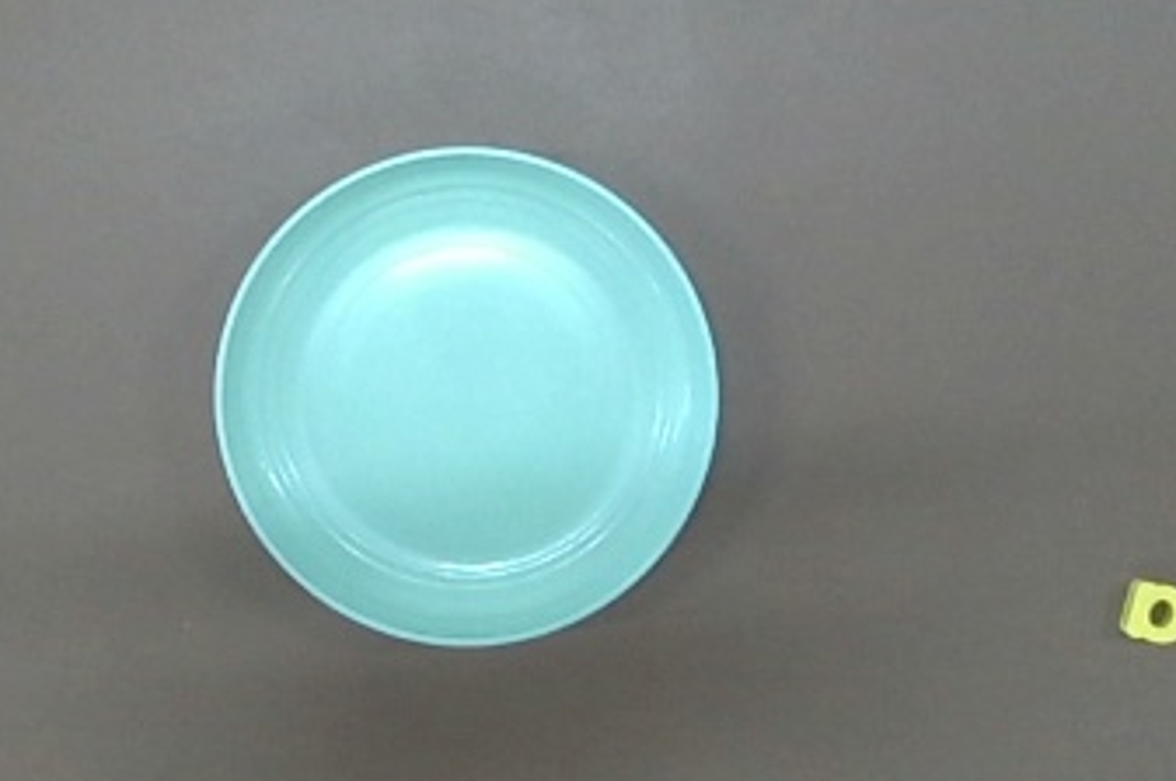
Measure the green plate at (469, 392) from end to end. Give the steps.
Actual span: about 19.6 cm
Endpoints: (218, 395), (717, 395)
Span in pixels = 717 - 218 = 499 px
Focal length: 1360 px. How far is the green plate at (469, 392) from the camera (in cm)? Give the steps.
Distance = focal length * actual span / span in pixels = 1360 * 19.6 / 499 = 53.4 cm
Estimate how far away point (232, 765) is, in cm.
57.1
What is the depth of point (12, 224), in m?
0.56
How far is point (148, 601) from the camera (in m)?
0.57
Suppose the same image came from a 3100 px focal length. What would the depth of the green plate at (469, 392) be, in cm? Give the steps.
Distance = focal length * actual span / span in pixels = 3100 * 19.6 / 499 = 121.8 cm
